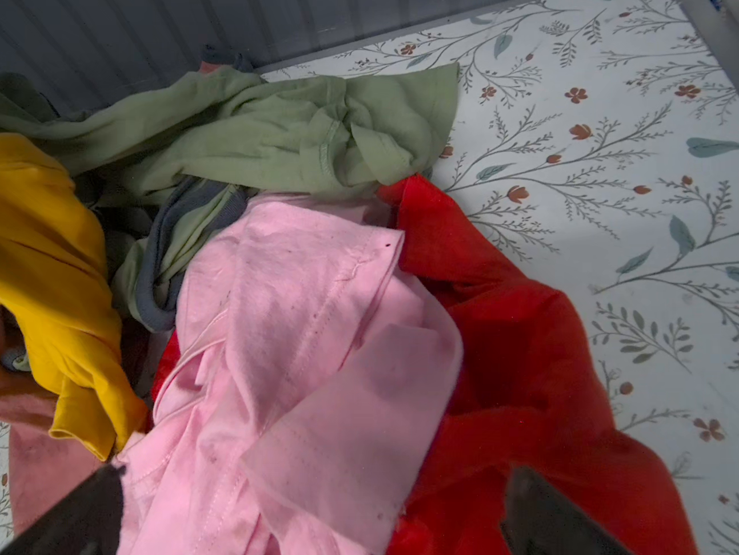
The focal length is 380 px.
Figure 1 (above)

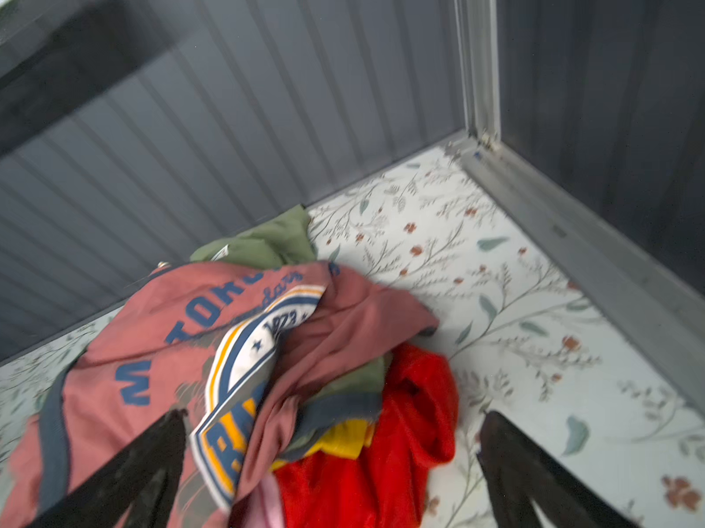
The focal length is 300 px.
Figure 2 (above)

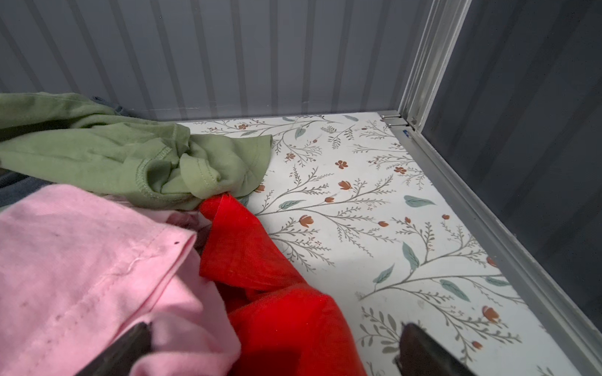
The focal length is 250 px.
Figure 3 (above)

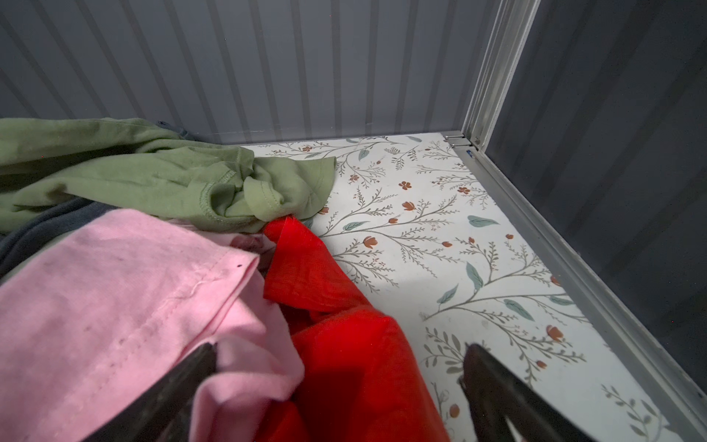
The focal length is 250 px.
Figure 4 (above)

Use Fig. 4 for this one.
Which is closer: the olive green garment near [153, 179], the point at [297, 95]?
From the camera's viewpoint, the closer of the olive green garment near [153, 179] and the point at [297, 95] is the olive green garment near [153, 179].

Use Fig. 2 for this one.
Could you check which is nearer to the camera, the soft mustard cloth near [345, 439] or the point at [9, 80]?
Of the point at [9, 80] and the soft mustard cloth near [345, 439], the one nearer the lens is the soft mustard cloth near [345, 439].

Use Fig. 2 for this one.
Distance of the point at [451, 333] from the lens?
The point at [451, 333] lies at roughly 295mm from the camera.

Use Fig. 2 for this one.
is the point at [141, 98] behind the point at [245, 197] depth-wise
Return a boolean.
false

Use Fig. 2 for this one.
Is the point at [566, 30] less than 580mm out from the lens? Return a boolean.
true

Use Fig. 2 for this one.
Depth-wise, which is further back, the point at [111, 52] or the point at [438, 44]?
Of the point at [111, 52] and the point at [438, 44], the one farther from the camera is the point at [438, 44].

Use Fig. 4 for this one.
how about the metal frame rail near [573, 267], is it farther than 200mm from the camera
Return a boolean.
true

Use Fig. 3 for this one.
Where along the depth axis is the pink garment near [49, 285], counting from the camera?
Seen from the camera, the pink garment near [49, 285] lies at a depth of 87mm.

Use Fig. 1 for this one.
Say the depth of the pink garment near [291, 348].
The estimated depth of the pink garment near [291, 348] from the camera is 178mm.

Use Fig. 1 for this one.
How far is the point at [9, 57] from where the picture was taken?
The distance from the camera to the point at [9, 57] is 463mm.

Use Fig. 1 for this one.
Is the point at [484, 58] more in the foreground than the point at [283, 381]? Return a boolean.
false

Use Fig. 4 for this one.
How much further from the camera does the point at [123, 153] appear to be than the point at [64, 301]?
Depth-wise, the point at [123, 153] exceeds the point at [64, 301] by 141mm.

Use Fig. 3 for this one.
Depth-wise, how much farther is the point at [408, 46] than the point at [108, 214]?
Behind the point at [108, 214], at a greater camera distance, sits the point at [408, 46], by 322mm.

